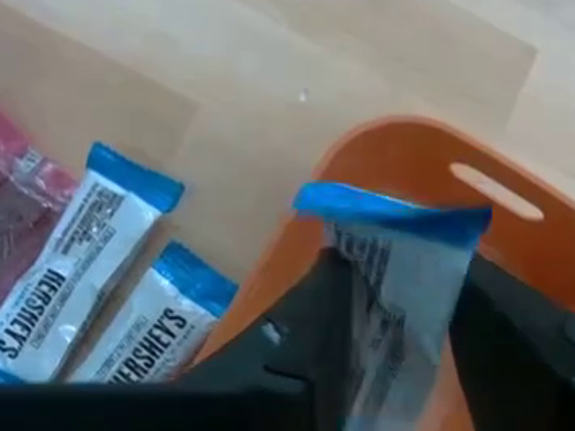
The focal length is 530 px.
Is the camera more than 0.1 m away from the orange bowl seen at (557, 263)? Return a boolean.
True
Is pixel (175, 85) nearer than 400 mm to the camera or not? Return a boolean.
True
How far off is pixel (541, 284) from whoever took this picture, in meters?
0.177 m.
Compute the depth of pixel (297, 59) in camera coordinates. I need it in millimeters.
207 mm.
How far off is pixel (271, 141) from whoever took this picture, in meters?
0.204 m.
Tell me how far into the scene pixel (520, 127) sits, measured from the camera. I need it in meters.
0.205 m.
